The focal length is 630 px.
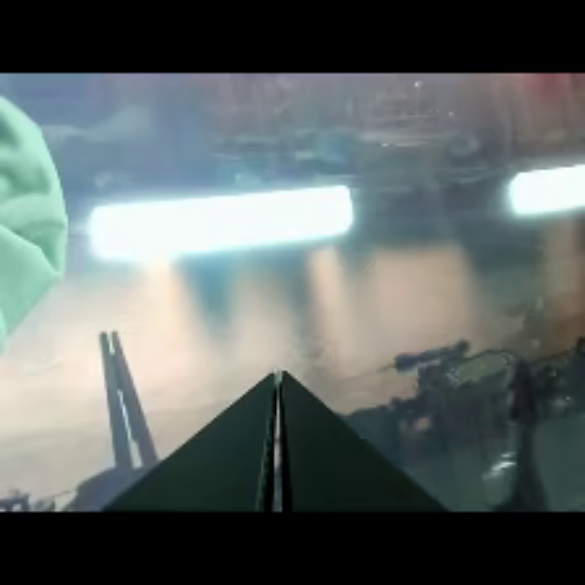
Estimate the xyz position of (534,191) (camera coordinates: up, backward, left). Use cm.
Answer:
(9.2, -51.8, -21.6)

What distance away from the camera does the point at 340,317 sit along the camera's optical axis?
444 mm

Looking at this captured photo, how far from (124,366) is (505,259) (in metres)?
0.311

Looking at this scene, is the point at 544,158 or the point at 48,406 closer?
the point at 48,406

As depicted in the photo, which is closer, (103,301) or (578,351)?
(103,301)

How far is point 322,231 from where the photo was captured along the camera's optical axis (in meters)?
0.442

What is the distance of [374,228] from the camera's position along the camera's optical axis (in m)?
0.459

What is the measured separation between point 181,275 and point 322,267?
0.101 m

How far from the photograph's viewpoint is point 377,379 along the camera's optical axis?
1.481 feet

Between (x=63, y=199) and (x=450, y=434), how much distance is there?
32.0 centimetres

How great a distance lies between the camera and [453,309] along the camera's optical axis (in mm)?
481

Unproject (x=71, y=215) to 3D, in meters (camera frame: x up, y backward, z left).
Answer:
(0.053, -0.379, 0.121)

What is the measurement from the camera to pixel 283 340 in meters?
0.425

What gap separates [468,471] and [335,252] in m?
0.197

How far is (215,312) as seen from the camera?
16.08 inches

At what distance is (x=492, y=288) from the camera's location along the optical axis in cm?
49.6

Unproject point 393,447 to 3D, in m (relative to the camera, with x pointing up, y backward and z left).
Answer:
(-0.105, -0.452, -0.087)

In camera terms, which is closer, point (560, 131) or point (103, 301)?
point (103, 301)

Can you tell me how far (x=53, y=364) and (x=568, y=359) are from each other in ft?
1.323

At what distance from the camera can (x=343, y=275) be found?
1.467 feet

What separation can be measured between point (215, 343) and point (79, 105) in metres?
0.170
